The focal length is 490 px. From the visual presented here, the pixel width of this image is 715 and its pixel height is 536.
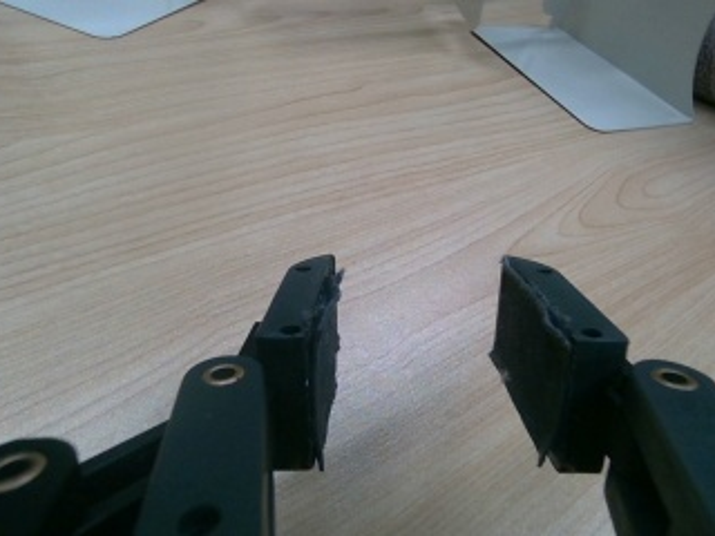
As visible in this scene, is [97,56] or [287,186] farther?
[97,56]

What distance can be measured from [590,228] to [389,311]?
0.104 m

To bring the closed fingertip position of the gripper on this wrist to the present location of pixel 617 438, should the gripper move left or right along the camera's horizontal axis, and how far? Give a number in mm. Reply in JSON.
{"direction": "right", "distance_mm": 25}

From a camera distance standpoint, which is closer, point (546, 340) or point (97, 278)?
point (546, 340)

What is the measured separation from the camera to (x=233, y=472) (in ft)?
0.172

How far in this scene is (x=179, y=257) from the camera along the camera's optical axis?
0.513ft

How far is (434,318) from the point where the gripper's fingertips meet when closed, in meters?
0.044

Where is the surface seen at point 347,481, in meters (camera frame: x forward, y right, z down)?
(0.116, -0.002, 0.051)

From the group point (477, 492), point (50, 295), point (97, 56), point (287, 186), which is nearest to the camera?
point (477, 492)

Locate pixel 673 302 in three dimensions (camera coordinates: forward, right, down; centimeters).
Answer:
(17.8, 11.9, 1.3)

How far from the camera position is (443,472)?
0.397 ft

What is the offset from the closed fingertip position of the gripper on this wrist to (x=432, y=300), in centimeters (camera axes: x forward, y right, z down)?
(4.7, 1.2, 0.3)

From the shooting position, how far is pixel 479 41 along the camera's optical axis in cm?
33.0

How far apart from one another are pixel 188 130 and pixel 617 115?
0.793 feet

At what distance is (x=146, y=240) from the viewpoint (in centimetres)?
15.9

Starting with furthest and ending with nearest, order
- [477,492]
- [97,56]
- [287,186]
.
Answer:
[97,56]
[287,186]
[477,492]

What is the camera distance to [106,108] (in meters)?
0.206

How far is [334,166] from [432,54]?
0.472 ft

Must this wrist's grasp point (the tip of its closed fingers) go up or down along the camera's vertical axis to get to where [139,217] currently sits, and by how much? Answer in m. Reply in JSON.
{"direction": "up", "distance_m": 0.025}

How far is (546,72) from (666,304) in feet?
0.638

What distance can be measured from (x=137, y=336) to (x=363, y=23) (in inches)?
10.42

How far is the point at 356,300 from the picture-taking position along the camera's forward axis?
0.509 feet

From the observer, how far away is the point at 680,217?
0.218m

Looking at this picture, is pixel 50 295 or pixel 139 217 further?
pixel 139 217

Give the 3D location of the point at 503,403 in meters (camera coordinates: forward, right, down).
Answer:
(0.137, 0.042, 0.039)

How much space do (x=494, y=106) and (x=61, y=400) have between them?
241mm

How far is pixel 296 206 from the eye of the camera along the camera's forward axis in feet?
0.596
